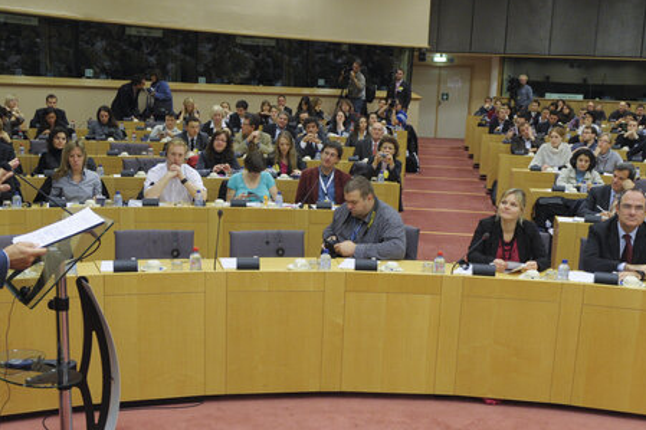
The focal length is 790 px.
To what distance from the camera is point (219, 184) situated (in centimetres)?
836

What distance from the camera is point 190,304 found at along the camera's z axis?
4435 mm

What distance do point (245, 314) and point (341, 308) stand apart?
0.57 metres

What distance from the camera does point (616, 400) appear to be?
454cm

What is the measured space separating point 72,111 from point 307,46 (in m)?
5.67

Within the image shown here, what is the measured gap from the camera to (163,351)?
4.41 meters

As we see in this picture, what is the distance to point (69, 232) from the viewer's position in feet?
8.68

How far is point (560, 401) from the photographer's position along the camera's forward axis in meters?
4.61

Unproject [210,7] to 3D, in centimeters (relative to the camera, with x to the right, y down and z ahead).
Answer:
(-228, -419, 1635)

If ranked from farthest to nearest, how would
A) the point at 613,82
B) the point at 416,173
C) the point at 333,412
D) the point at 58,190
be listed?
the point at 613,82
the point at 416,173
the point at 58,190
the point at 333,412

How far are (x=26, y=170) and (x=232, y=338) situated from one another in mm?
6254

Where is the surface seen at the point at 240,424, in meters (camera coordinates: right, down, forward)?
(-0.45, 1.14, 4.23)

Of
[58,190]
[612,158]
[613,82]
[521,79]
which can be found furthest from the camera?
[613,82]

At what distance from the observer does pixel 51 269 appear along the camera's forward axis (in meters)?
2.79

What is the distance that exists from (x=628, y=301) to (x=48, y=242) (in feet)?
10.7

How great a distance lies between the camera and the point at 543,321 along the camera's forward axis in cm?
458

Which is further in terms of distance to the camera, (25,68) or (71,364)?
(25,68)

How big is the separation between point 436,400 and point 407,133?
376 inches

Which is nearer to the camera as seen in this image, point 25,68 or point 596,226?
point 596,226

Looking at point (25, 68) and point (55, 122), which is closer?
point (55, 122)

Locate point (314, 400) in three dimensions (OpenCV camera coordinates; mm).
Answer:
(-52, 1102, 4619)

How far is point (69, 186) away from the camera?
673 cm

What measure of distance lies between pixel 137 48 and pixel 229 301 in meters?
12.2
